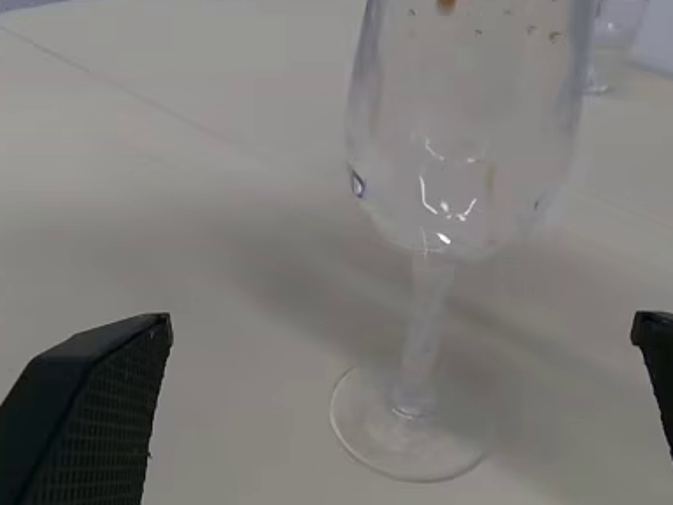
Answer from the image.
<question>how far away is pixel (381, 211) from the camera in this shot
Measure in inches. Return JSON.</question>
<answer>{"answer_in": 8.6}</answer>
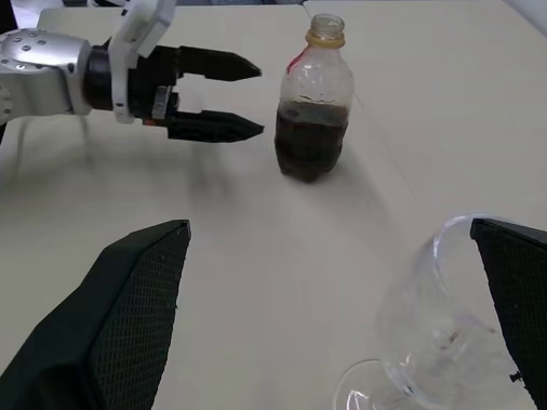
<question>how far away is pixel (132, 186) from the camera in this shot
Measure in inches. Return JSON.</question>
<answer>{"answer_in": 16.2}</answer>
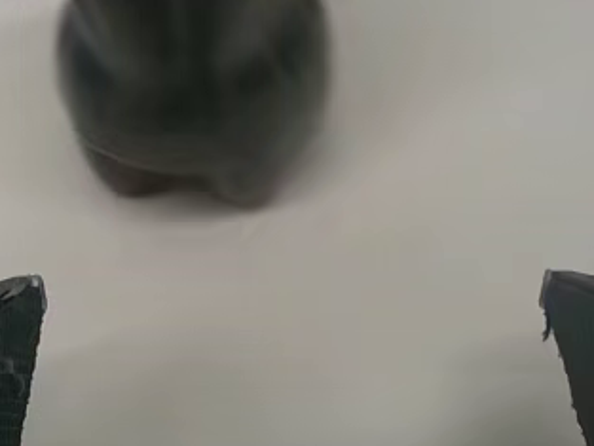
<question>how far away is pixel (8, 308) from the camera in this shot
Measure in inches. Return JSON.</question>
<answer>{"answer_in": 3.5}</answer>
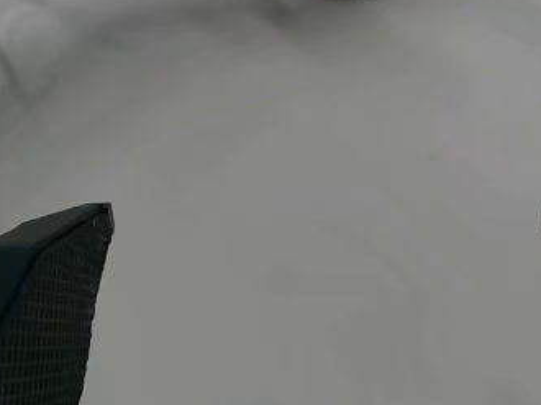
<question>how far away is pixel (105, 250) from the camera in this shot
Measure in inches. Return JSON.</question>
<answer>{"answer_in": 4.1}</answer>
